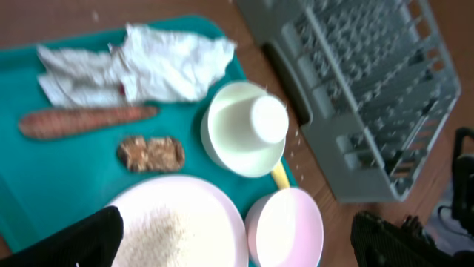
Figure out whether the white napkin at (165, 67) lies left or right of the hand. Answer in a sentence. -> Relative to my fingers, the white napkin is on my left.
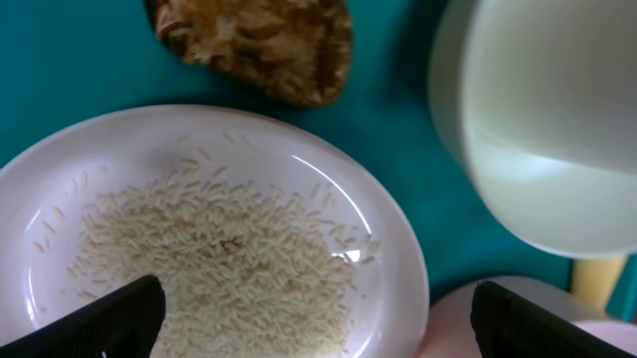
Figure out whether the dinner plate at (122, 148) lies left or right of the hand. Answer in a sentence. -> Relative to my fingers, the dinner plate at (122, 148) is on my left.
